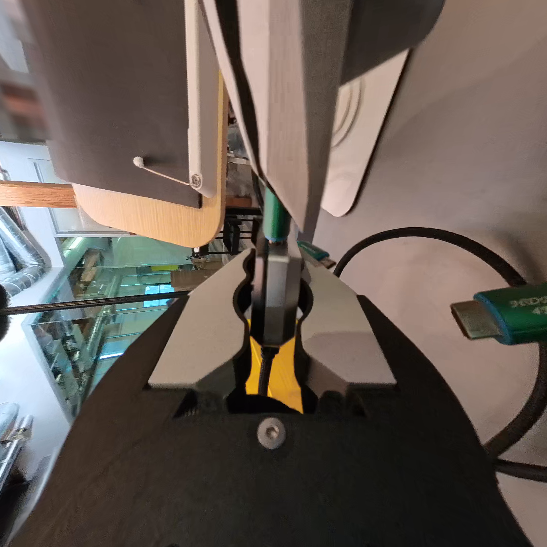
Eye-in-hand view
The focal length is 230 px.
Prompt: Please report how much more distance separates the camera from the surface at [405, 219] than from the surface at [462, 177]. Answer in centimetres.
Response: It's 4.5 centimetres farther away.

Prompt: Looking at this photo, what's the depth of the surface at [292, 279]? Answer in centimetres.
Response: Its depth is about 8.5 centimetres.

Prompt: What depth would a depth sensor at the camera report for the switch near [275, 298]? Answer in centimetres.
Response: About 8.5 centimetres.

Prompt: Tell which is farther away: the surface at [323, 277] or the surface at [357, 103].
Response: The surface at [357, 103].

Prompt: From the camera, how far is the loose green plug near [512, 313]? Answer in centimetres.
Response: Roughly 10.3 centimetres.

